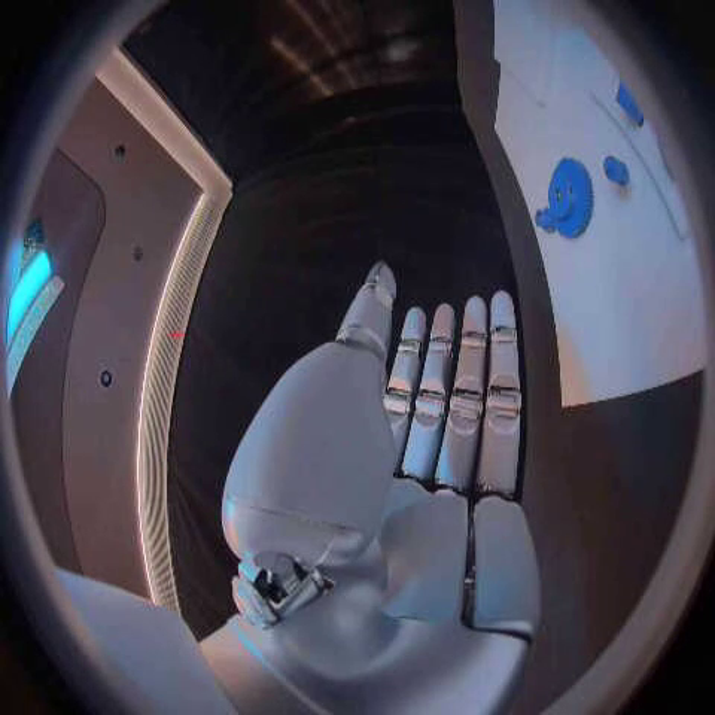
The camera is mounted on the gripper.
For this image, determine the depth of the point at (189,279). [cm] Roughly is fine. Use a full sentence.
The point at (189,279) is at a depth of 118 cm.
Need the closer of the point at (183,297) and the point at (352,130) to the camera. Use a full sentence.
Of the point at (183,297) and the point at (352,130), the shallower in depth is the point at (352,130).
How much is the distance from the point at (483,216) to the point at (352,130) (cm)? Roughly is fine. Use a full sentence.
Taking depth into account, the point at (483,216) and the point at (352,130) are 89 cm apart.
